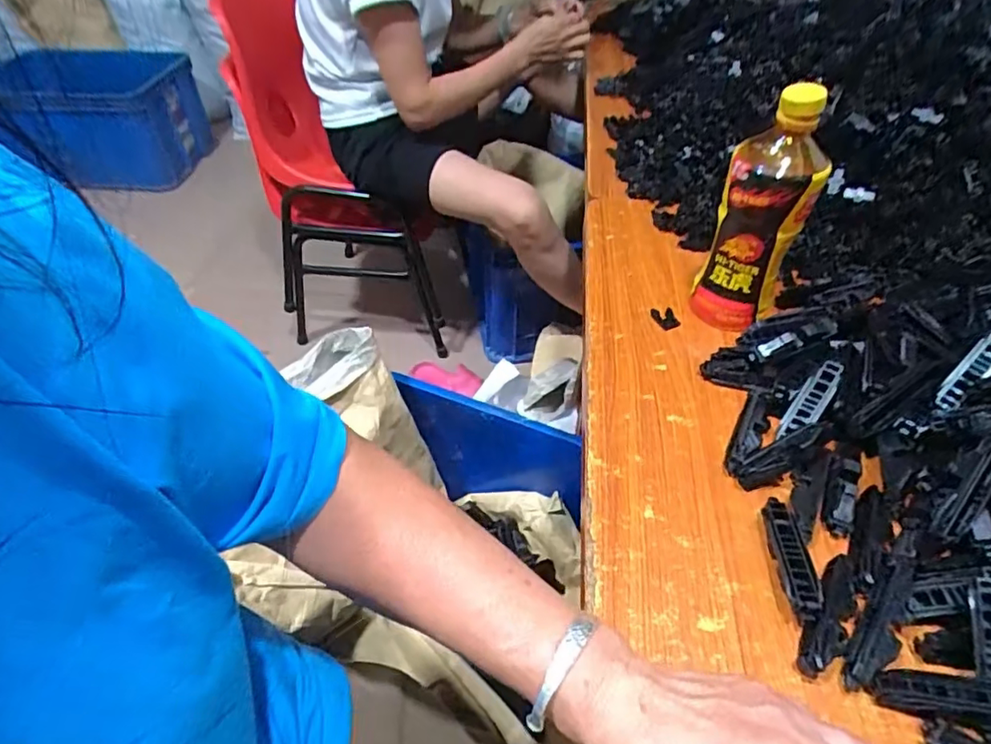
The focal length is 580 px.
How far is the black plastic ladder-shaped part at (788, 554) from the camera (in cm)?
36.1
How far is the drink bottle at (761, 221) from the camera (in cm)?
47.4
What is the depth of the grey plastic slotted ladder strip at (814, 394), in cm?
43.1
